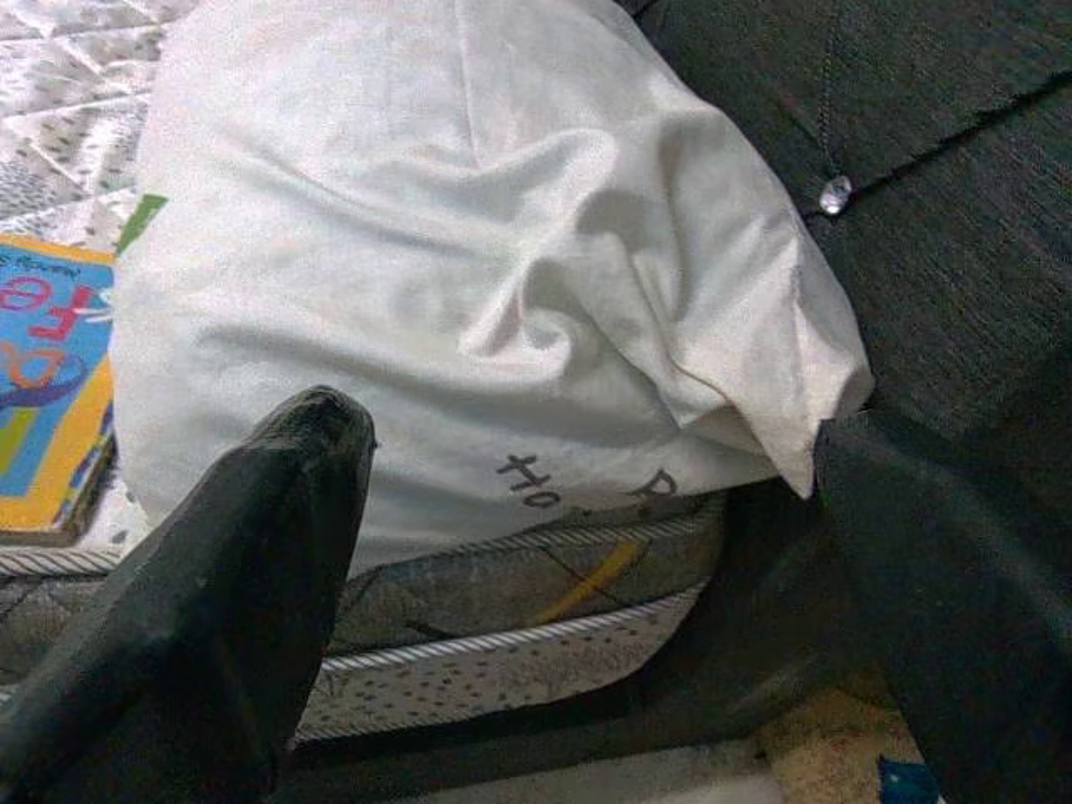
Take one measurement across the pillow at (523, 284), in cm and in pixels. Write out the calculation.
Actual size ≈ 32.6 cm
Edge pixels: (116, 284), (840, 284)
Apparent size = 840 − 116 = 724 px
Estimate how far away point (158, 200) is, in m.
0.313
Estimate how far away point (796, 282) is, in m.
0.293
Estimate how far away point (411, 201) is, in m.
0.279
